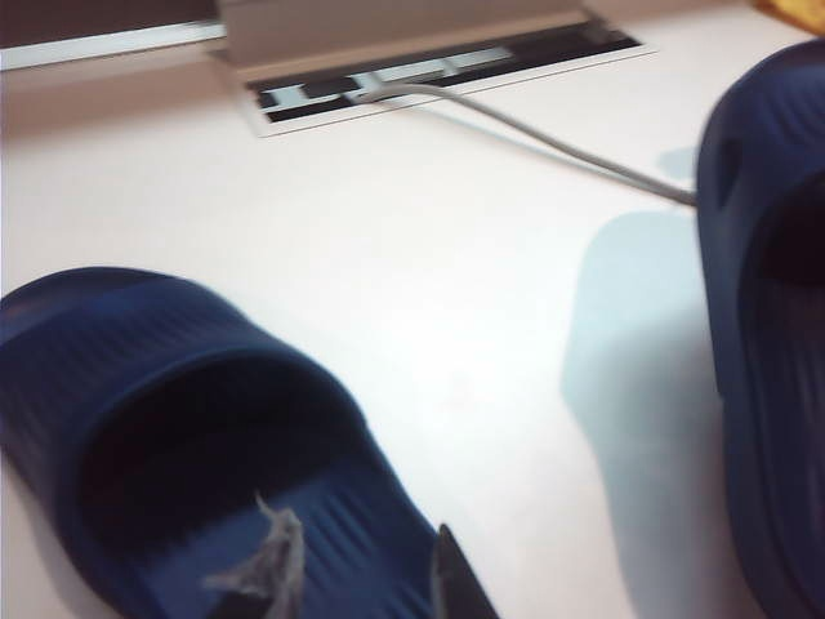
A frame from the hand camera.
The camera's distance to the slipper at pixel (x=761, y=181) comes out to 208 mm.
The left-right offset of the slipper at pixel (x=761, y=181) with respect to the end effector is 127 mm right.
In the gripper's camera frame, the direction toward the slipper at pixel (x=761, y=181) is up.
